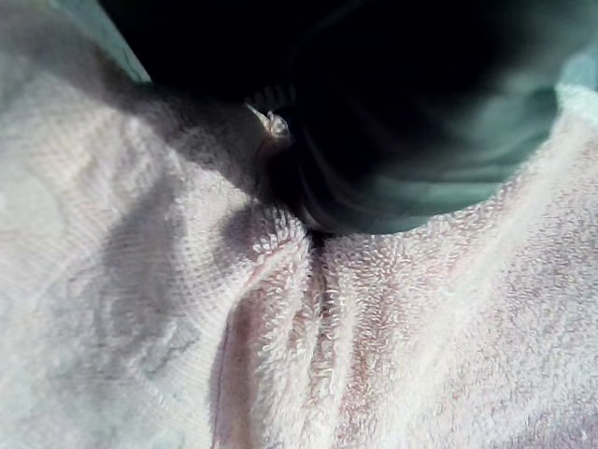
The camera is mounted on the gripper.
Tell which is farther away: pixel (496, 374) or pixel (38, 367). Use a full sentence.
Comparing pixel (496, 374) with pixel (38, 367), the object at greater depth is pixel (496, 374).
How much distance separates the camera from the cloth seen at (140, 308)? Use a full sentence. Answer "n/a" if you can't see it.
The cloth seen at (140, 308) lies at roughly 7.4 cm from the camera.
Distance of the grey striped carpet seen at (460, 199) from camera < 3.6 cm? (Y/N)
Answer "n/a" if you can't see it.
n/a
